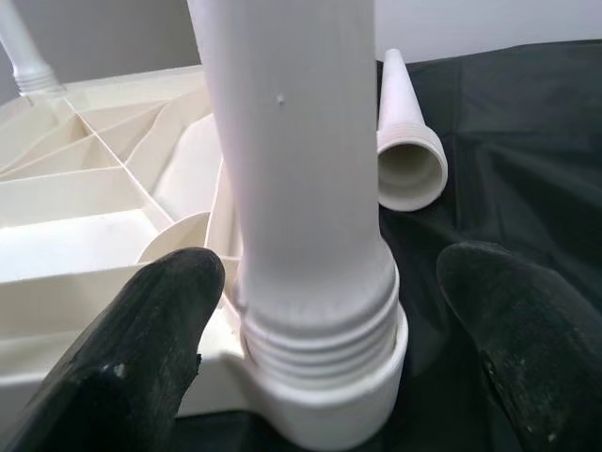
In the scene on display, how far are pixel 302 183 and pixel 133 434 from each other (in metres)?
0.053

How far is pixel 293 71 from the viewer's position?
69mm

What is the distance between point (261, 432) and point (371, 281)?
2.62 inches

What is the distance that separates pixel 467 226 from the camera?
21.4 centimetres

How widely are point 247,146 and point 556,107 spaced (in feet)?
1.131

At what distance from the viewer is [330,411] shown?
4.08 inches

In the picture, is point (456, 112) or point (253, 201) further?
point (456, 112)

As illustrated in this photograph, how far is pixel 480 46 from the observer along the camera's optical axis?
1.611 feet

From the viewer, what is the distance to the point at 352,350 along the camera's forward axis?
0.098m

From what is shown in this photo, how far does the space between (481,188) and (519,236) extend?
0.048 m

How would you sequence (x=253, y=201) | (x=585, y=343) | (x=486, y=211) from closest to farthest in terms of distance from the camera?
(x=585, y=343) < (x=253, y=201) < (x=486, y=211)

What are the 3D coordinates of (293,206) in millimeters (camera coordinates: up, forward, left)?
(3, 82, 2)

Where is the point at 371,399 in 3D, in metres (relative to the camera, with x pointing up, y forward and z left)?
(-0.050, 0.106, -0.019)

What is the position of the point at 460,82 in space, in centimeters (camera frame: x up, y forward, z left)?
(14.8, 40.7, -17.0)

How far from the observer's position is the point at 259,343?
104 mm

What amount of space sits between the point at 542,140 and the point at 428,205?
0.376ft

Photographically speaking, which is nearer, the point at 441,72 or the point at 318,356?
the point at 318,356

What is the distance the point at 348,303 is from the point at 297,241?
0.070 ft

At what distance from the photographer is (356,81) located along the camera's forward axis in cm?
7.4

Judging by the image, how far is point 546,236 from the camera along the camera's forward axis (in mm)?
195

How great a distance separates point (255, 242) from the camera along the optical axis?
0.093m

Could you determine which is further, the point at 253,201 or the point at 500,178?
the point at 500,178

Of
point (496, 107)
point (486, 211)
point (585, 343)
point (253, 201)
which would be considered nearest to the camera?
point (585, 343)
